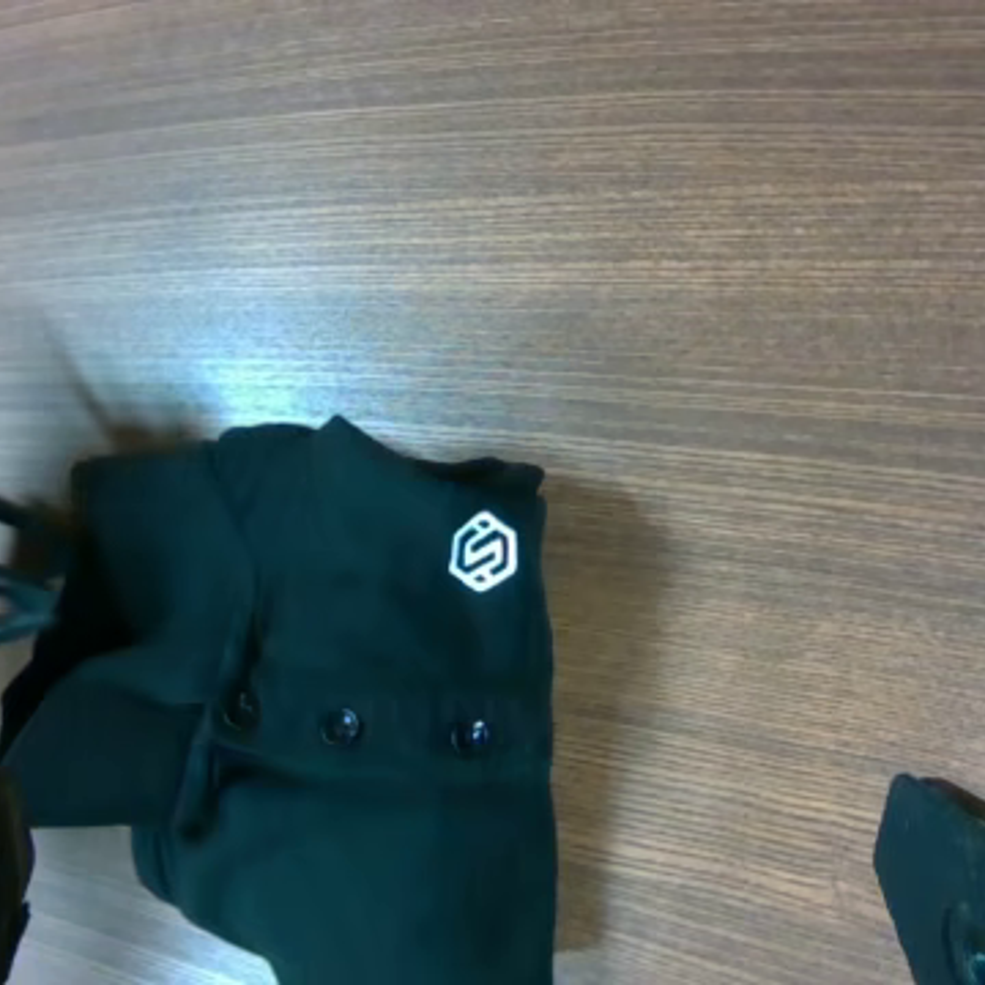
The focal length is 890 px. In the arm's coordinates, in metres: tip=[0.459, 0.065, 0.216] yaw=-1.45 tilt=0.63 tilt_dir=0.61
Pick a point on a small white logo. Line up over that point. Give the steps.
Small white logo: at (485, 543)
Going straight down, the gripper lands at: (685, 665)
Error right in the image ~ -0.057 m
Error up in the image ~ 0.040 m
Image right, in the arm's axes = (cos(yaw), sin(yaw)) = (cos(-1.45), sin(-1.45)) = (0.121, -0.993)
Image up, in the arm's axes = (-sin(yaw), cos(yaw)) = (0.993, 0.121)
Move = error right * image right + error up * image up = -0.057 * (0.121, -0.993) + 0.040 * (0.993, 0.121) = (0.033, 0.061) m
New position = tip + move = (0.459, 0.065) + (0.033, 0.061) = (0.492, 0.126) m
Distance to move = sqrt(0.033**2 + 0.061**2) = 0.069 m
Already lined up (within 0.02 m)? 0.069 >= 0.02, so no
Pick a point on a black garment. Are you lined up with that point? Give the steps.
Black garment: at (277, 699)
Going straight down, the gripper lands at: (685, 665)
Error right in the image ~ -0.130 m
Error up in the image ~ -0.012 m
Image right, in the arm's axes = (cos(yaw), sin(yaw)) = (cos(-1.45), sin(-1.45)) = (0.121, -0.993)
Image up, in the arm's axes = (-sin(yaw), cos(yaw)) = (0.993, 0.121)
Move = error right * image right + error up * image up = -0.130 * (0.121, -0.993) + (-0.012) * (0.993, 0.121) = (-0.028, 0.128) m
New position = tip + move = (0.459, 0.065) + (-0.028, 0.128) = (0.431, 0.193) m
Distance to move = sqrt((-0.028)**2 + 0.128**2) = 0.131 m
Lined up (within 0.02 m)? 0.131 >= 0.02, so no
